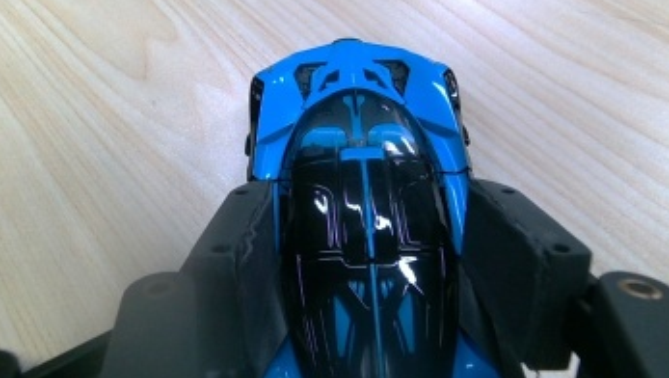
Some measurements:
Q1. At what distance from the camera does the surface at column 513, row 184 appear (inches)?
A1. approx. 5.6 in

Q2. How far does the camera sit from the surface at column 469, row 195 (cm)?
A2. approx. 8.9 cm

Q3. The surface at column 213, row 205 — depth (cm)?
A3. approx. 14.2 cm

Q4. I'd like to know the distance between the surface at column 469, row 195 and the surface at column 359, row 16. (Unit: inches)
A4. approx. 4.8 in

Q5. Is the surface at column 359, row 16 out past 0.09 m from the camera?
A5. yes

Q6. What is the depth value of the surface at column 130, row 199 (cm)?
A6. approx. 14.4 cm

